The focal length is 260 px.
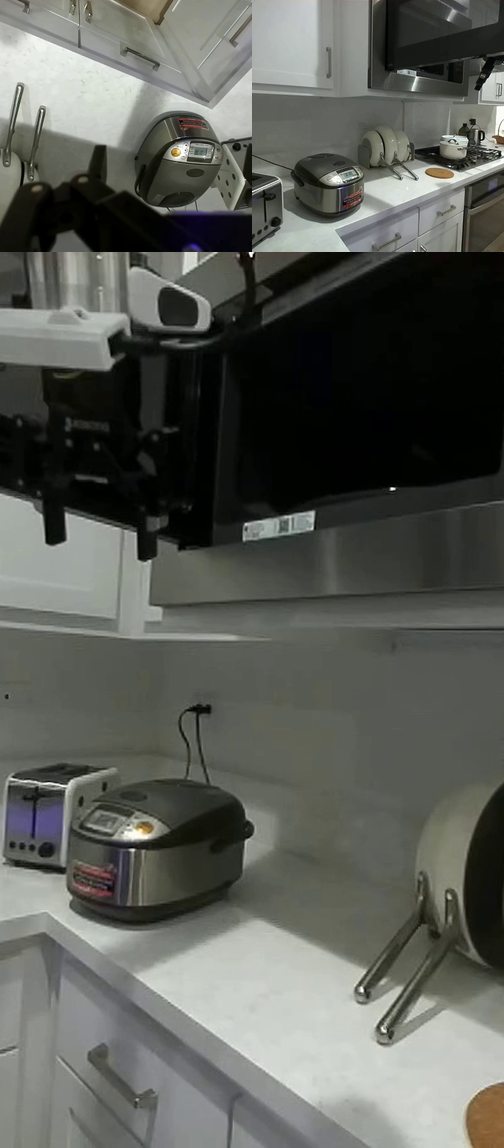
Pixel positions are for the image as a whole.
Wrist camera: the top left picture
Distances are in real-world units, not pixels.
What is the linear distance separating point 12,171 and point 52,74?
11.46 inches

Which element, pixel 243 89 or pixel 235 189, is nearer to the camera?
pixel 243 89

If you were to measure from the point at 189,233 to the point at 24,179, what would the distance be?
75.5 cm

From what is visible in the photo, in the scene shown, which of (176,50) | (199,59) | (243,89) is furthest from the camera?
(176,50)

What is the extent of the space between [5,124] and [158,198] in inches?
20.94

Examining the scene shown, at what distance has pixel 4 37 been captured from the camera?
23.76 inches

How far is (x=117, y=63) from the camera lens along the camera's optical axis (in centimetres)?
73.5

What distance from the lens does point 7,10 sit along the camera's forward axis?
0.66 m

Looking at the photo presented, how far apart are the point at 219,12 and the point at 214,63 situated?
0.738 feet

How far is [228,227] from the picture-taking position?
89 millimetres

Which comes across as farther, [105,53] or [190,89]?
[190,89]

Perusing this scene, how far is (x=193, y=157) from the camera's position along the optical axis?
74.7 centimetres

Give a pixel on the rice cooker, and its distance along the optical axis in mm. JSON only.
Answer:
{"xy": [170, 179], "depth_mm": 779}

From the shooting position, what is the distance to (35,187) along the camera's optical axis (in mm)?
106

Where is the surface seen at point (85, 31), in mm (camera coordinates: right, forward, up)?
(-132, 835, 307)

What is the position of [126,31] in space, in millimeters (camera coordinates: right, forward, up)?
(1, 1081, 400)

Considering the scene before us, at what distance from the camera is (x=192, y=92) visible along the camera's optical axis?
0.96 meters

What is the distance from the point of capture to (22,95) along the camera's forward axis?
0.72 meters
